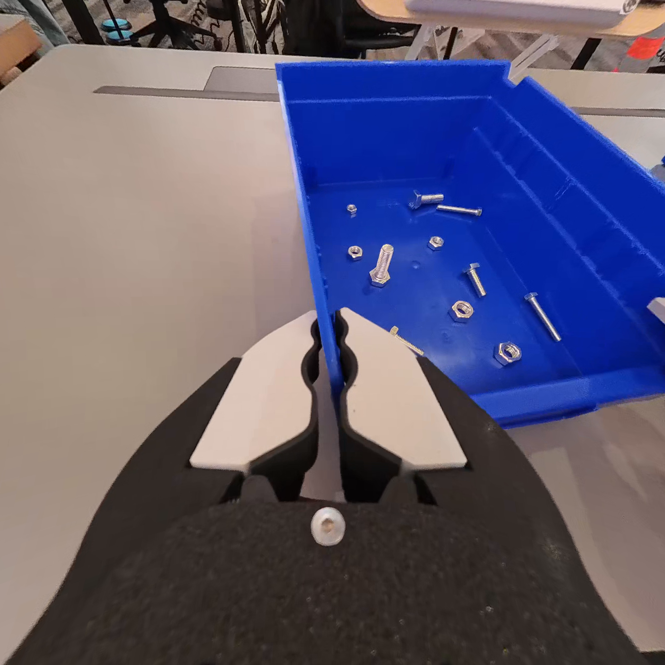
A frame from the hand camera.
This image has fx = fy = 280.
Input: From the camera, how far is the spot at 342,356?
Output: 10.0 cm
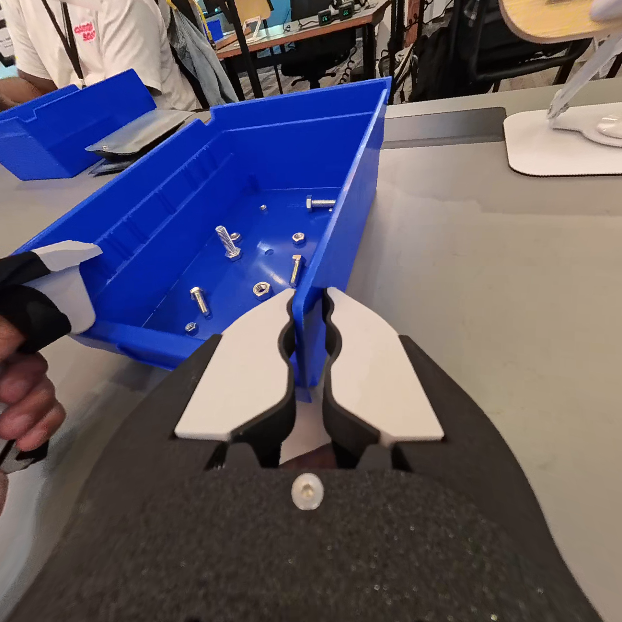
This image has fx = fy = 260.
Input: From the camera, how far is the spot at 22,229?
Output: 39.8 cm
